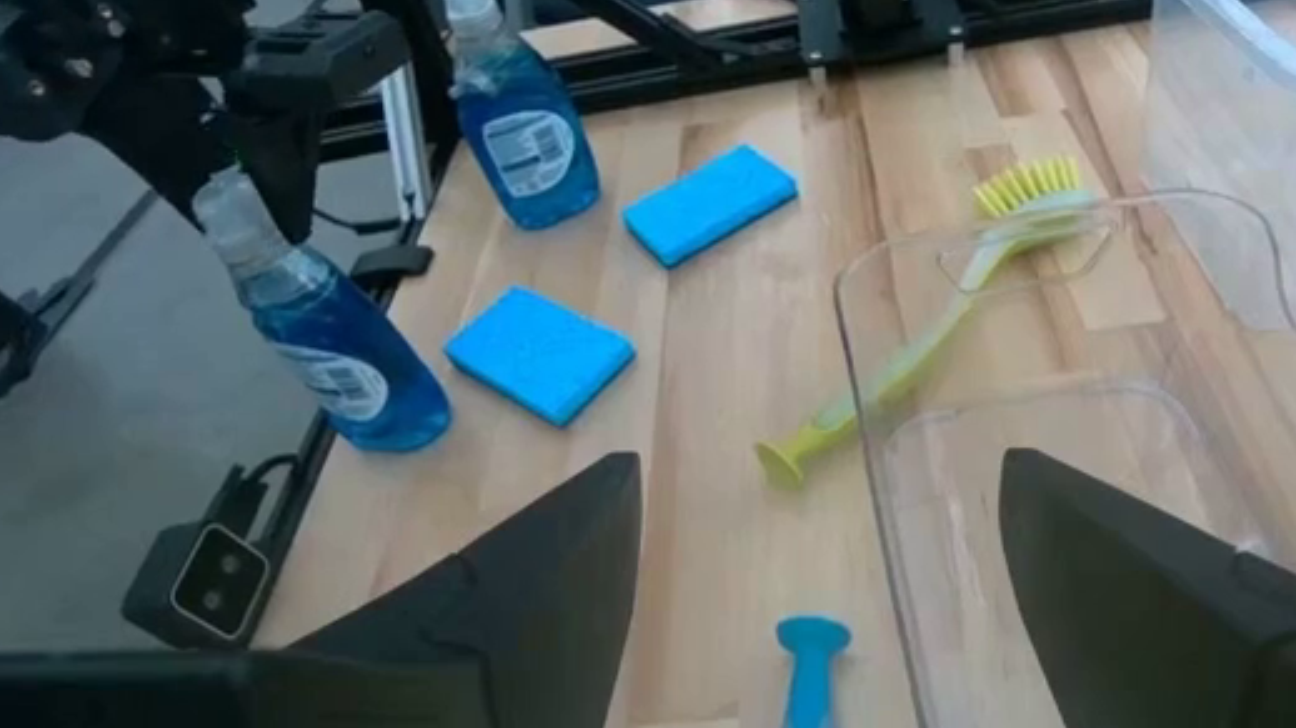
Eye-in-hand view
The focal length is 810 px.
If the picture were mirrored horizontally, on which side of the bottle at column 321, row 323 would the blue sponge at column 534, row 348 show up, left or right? left
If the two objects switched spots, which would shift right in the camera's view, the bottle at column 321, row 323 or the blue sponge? the bottle
